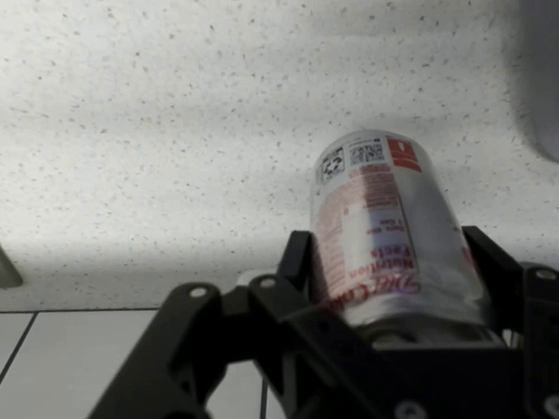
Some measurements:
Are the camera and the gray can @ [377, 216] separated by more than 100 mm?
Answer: yes
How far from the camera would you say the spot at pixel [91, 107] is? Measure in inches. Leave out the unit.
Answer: 9.7
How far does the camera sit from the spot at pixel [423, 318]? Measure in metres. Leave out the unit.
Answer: 0.115
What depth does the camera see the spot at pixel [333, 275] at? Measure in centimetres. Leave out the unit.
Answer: 13.4
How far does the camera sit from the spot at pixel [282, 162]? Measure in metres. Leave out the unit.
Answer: 0.267
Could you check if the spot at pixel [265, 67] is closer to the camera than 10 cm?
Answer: no
